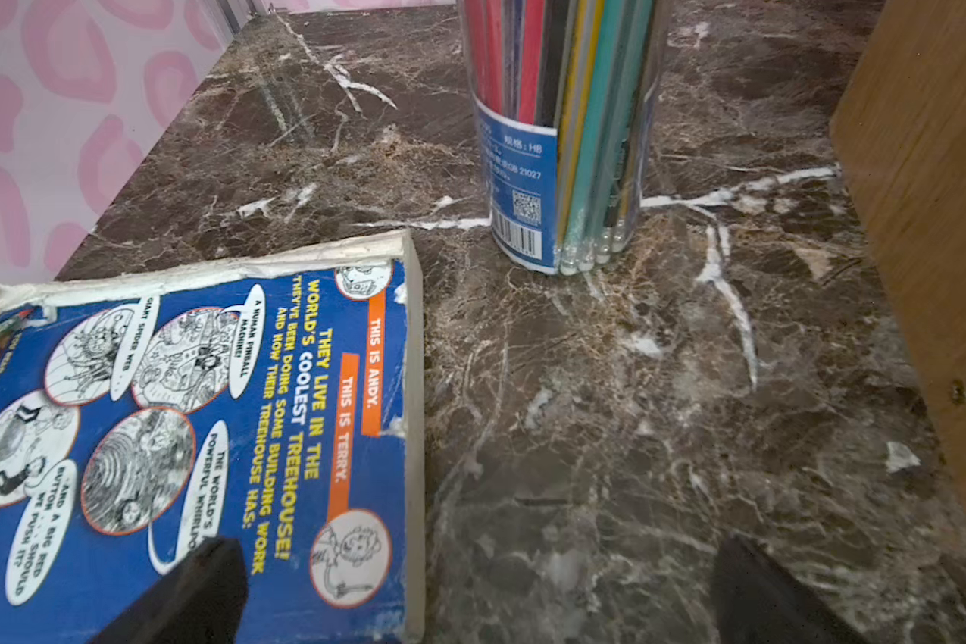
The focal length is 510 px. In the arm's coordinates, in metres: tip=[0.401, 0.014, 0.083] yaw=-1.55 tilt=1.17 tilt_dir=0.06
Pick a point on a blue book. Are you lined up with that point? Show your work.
Blue book: pixel (125, 417)
Going straight down, the gripper lands at: (499, 625)
Error right in the image: about -0.126 m
Error up in the image: about 0.056 m
Image right, in the arm's axes = (cos(yaw), sin(yaw)) = (cos(-1.55), sin(-1.55)) = (0.021, -1.000)
Image up, in the arm's axes = (-sin(yaw), cos(yaw)) = (1.000, 0.021)
Move = error right * image right + error up * image up = -0.126 * (0.021, -1.000) + 0.056 * (1.000, 0.021) = (0.053, 0.127) m
New position = tip + move = (0.401, 0.014) + (0.053, 0.127) = (0.454, 0.141) m
Length of the move = sqrt(0.053^2 + 0.127^2) = 0.138 m
Lined up (within 0.02 m)? 0.138 >= 0.02, so no
